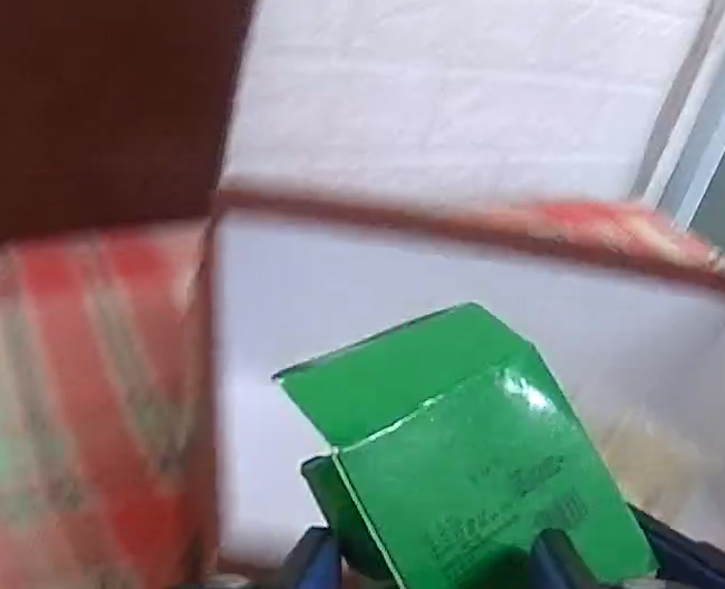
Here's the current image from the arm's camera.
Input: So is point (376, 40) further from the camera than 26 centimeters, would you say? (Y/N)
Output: Y
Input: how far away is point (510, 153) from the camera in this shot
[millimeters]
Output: I'd estimate 691 millimeters.
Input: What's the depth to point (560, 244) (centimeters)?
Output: Somewhere near 38.1 centimeters.
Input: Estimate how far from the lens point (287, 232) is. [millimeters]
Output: 351 millimeters from the camera.
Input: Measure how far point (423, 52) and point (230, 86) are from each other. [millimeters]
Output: Roughly 162 millimeters in a straight line.
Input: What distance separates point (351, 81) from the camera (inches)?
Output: 21.9 inches from the camera.
